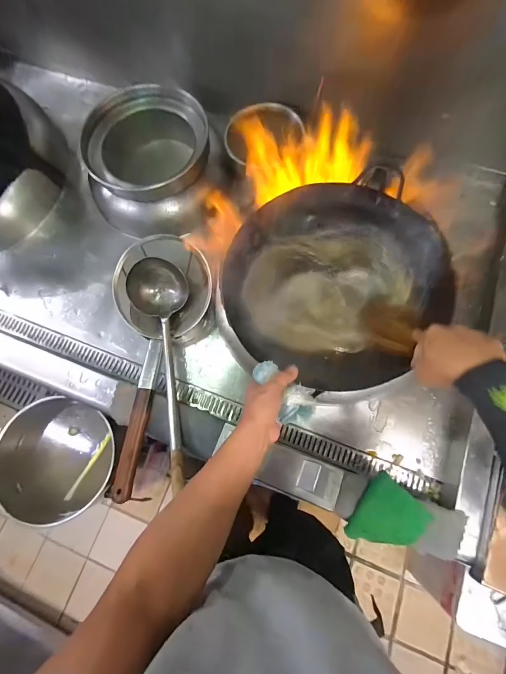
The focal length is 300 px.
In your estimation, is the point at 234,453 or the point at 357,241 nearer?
the point at 234,453

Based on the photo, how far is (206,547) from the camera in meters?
0.36

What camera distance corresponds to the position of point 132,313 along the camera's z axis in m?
0.73

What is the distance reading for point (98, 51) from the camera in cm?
119.5

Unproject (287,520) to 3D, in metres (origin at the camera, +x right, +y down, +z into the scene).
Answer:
(0.069, 0.370, 0.613)

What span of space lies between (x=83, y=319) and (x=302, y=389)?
0.61m

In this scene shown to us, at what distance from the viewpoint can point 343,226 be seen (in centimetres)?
68.8

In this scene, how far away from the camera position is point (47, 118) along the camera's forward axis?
866 mm

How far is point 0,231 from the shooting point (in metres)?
0.83

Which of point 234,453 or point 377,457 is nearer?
point 234,453

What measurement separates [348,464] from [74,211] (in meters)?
1.01

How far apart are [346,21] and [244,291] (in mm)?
682

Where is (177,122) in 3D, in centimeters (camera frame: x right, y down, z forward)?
(-20.7, -58.9, 83.2)

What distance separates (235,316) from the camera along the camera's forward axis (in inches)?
23.73

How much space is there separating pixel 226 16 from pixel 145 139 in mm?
350

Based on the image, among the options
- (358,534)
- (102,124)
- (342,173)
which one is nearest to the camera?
(358,534)

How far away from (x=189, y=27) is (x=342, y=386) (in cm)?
96.6

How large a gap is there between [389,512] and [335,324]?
377 millimetres

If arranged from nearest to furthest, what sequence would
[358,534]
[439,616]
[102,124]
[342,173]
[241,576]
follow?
[241,576], [358,534], [342,173], [102,124], [439,616]

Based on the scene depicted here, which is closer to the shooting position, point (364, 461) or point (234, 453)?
point (234, 453)

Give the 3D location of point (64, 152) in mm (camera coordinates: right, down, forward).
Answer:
(-532, -522, 856)

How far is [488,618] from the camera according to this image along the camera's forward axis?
0.85m

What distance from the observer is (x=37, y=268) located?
0.86 meters
